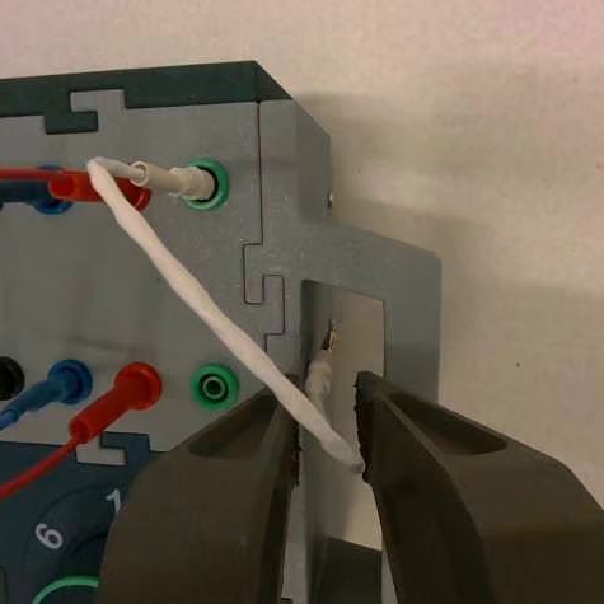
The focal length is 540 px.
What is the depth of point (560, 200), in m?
0.21
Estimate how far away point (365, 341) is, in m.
0.23
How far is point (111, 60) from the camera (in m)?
0.23
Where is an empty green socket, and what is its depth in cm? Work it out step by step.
Pixel: (215, 385)
Endpoints: (190, 387), (239, 387)
Size in pixels = 239 - 190 = 49 px
Real size ≈ 1.4 cm
Distance = focal length · real size / size in pixels = 540 · 1.4 / 49 = 15.4 cm
